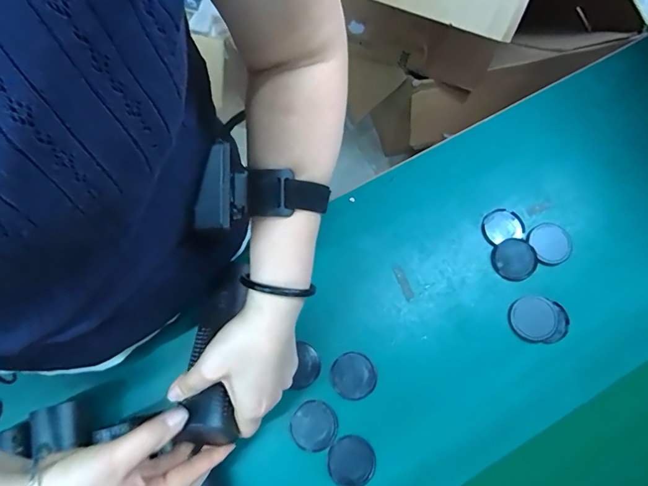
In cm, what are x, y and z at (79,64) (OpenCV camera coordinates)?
(-8.1, -5.9, 13.4)

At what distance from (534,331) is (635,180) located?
0.878 feet

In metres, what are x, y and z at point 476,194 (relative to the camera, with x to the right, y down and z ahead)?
(0.195, -0.062, 0.521)

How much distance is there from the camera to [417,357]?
18.46 inches

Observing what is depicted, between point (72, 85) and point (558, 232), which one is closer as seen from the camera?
point (72, 85)

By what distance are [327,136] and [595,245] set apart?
1.357ft

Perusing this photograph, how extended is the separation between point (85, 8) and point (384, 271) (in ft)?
1.350

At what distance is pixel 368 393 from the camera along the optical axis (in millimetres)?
453

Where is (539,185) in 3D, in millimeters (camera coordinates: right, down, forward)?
(282, -76, 534)

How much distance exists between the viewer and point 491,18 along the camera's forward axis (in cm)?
62.3

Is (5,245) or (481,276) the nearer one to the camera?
(5,245)

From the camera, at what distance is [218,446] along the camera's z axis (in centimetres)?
35.0

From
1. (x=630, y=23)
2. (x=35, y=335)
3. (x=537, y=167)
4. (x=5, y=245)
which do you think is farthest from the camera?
(x=630, y=23)

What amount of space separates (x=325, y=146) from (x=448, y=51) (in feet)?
2.418

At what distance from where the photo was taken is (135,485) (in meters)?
0.293

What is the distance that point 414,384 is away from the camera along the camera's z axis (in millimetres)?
462

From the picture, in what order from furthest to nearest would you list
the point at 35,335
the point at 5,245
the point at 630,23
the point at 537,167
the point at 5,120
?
the point at 630,23 > the point at 537,167 > the point at 35,335 > the point at 5,245 > the point at 5,120

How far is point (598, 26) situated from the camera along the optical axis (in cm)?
118.2

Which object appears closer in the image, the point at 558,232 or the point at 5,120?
the point at 5,120

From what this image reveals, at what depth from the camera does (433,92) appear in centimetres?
101.0

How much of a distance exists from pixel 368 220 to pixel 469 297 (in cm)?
15.3

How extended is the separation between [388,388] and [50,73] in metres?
0.424

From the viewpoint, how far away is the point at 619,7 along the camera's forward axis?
3.584 feet
